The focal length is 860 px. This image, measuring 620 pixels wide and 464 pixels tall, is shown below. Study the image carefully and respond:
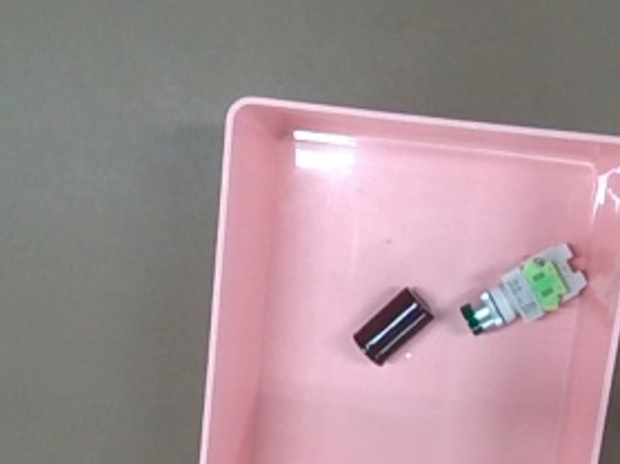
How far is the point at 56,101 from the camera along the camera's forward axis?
634mm

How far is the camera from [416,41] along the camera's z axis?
23.40 inches

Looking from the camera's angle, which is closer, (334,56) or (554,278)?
(554,278)

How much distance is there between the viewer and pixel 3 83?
2.099 ft

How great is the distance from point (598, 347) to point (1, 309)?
0.42 meters

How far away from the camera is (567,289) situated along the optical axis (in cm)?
56.0

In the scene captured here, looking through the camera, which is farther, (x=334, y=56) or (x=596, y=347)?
(x=334, y=56)

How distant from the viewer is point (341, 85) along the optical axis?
1.980ft

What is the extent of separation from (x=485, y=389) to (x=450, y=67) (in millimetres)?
223

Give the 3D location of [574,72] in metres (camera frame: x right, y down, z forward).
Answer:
(0.178, -0.107, 0.579)

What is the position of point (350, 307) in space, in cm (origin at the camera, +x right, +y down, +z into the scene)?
(2.9, 5.4, 60.7)

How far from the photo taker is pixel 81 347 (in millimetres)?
642

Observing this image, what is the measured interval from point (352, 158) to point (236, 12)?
126 mm

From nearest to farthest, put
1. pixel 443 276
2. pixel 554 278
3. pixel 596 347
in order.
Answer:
pixel 596 347
pixel 554 278
pixel 443 276

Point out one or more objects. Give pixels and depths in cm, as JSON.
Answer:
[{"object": "bin", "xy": [245, 351], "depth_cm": 57.8}]

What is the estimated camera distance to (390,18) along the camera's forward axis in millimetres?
596

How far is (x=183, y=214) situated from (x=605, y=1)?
0.32m

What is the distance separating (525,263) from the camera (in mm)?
563
